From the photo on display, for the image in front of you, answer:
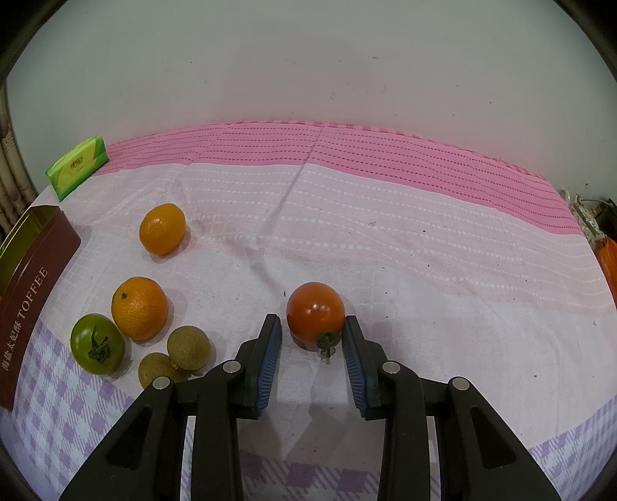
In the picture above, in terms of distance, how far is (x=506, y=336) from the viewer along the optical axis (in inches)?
4.56

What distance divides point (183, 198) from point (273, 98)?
23.0 centimetres

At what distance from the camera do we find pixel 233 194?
0.206 metres

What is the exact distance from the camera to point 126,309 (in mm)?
102

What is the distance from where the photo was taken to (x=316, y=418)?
0.094 m

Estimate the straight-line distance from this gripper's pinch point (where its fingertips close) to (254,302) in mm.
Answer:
36

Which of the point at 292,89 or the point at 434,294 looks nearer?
the point at 434,294

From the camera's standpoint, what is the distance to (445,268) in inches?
6.08

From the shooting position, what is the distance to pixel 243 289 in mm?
142

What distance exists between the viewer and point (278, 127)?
0.317m

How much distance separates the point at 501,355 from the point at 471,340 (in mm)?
29

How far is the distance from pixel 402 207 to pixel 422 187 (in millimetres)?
53

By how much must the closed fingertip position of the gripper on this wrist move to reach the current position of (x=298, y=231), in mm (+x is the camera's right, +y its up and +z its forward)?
(-9, 58, 43)

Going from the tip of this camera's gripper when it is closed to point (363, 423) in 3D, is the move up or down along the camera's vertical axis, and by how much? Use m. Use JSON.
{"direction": "down", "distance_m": 0.042}

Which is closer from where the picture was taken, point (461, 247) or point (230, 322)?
point (230, 322)

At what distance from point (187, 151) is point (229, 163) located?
0.321ft

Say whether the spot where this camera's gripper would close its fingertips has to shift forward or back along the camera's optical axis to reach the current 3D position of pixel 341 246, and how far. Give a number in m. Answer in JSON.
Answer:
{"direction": "forward", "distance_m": 0.035}

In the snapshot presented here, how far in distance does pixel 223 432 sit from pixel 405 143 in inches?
14.08

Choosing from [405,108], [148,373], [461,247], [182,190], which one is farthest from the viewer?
[405,108]

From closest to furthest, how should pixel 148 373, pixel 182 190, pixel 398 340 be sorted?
pixel 148 373 < pixel 398 340 < pixel 182 190

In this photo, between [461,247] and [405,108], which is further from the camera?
[405,108]

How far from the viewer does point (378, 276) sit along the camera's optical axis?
148mm

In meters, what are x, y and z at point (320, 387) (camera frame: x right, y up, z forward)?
(0.005, -0.062, 0.104)

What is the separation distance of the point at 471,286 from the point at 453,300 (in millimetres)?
24

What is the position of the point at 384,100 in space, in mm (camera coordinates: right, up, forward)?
(113, 240, 285)

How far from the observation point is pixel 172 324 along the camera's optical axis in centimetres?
12.5

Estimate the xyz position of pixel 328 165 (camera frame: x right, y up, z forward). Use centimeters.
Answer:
(2.0, 10.0, 23.9)
